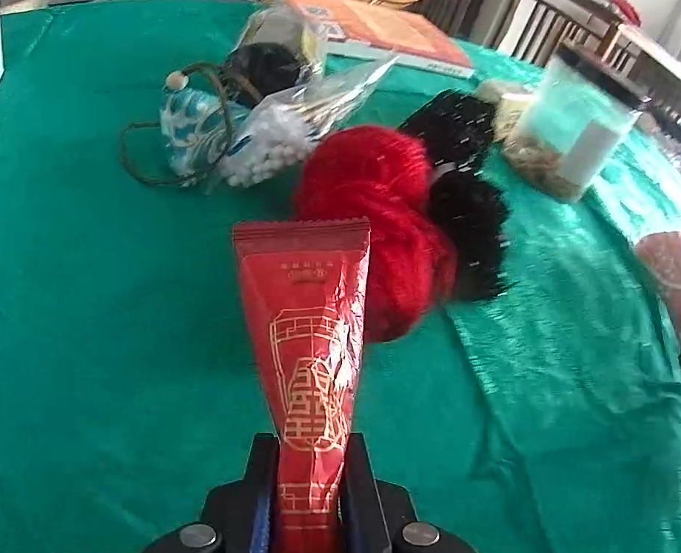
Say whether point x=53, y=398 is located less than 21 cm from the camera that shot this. yes
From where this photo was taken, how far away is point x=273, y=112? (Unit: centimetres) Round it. The depth is 20 cm.
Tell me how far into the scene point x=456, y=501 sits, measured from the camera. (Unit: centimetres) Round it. It's about 16 cm away.
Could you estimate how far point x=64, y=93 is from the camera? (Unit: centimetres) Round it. It's 27 cm away.
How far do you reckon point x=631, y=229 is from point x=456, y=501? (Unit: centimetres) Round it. Roughly 35 cm.
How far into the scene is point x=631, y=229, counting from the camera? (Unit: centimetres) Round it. The camera is 37 cm from point x=631, y=229.
